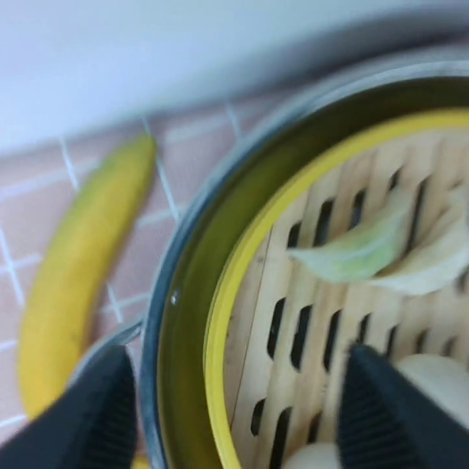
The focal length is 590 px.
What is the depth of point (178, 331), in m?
0.25
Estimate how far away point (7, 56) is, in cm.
20.8
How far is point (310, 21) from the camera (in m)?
0.26
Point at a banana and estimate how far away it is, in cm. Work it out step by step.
Position in the image: (97, 222)
Opposite edges: (22, 403), (129, 142)
Size in the image = √((129 - 22)² + (403 - 142)²) = 282 px
True size ≈ 13.8 cm
Depth = focal length · true size / size in the image = 590 · 13.8 / 282 = 28.9 cm
